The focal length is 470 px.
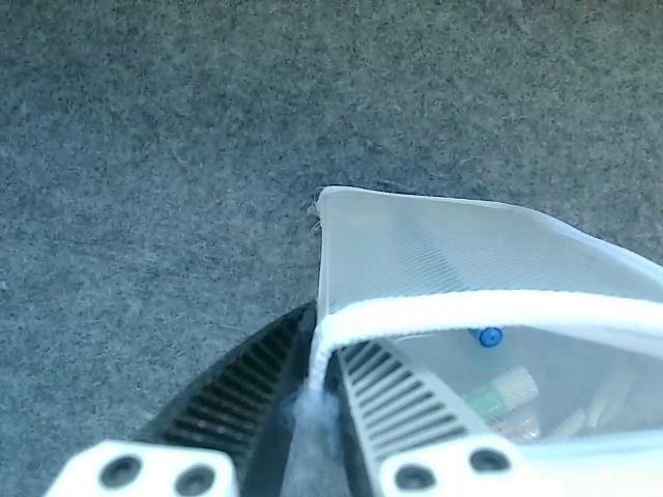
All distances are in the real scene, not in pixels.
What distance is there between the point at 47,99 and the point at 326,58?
7.31 inches

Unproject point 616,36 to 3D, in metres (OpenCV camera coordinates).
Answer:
(0.194, -0.145, 0.317)

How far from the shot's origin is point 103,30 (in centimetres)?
31.0

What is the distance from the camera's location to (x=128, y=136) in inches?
12.02

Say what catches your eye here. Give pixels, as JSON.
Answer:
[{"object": "mesh pouch", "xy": [435, 260]}]

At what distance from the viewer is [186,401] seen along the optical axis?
9.6cm

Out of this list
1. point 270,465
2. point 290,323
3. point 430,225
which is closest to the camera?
point 270,465

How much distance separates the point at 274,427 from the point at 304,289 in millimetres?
202

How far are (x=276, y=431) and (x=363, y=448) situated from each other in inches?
0.84

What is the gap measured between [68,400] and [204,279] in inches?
4.35

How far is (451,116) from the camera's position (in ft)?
1.01

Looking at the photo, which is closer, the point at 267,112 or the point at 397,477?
the point at 397,477

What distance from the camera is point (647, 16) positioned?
0.32 metres

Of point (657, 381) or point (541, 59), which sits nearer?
point (657, 381)

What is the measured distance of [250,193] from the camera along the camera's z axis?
11.90 inches

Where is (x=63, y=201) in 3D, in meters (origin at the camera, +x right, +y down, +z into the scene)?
(-0.171, -0.031, 0.301)

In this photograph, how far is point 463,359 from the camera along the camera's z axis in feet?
0.91

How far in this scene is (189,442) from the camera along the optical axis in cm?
8.4
